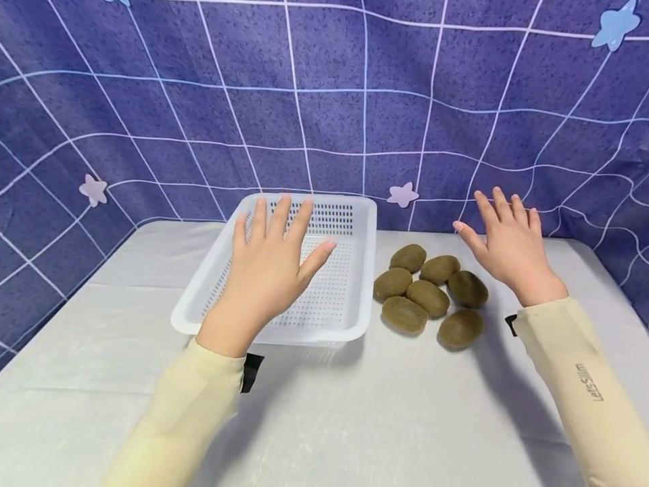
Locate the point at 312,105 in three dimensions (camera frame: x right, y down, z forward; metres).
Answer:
(-0.017, -0.233, 0.500)

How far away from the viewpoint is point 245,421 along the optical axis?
442 mm

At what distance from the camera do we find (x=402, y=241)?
2.200 ft

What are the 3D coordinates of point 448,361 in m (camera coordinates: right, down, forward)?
(0.189, 0.200, 0.473)

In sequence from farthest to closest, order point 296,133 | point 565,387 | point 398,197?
point 398,197 → point 296,133 → point 565,387

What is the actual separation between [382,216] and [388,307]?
0.807 ft

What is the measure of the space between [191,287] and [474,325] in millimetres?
417

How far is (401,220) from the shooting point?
0.684 meters

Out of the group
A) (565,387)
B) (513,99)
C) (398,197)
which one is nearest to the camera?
(565,387)

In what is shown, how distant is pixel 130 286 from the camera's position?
64.3cm

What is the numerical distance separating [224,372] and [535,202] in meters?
0.595

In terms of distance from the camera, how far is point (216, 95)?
51.2 cm

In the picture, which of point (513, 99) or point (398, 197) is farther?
point (398, 197)

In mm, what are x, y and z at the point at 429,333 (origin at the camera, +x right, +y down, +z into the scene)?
(172, 164, 508)

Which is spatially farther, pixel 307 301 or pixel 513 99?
pixel 307 301

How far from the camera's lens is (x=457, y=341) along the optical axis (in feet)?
1.511

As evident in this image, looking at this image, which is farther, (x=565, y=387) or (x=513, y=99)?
(x=513, y=99)

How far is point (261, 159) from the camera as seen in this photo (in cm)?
60.7

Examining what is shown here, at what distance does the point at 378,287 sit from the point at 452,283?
13.0 cm

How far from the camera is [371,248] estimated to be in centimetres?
54.1

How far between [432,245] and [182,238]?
54.9 cm

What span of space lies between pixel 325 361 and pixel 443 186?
40.6 cm

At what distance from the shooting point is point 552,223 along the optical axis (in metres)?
0.618
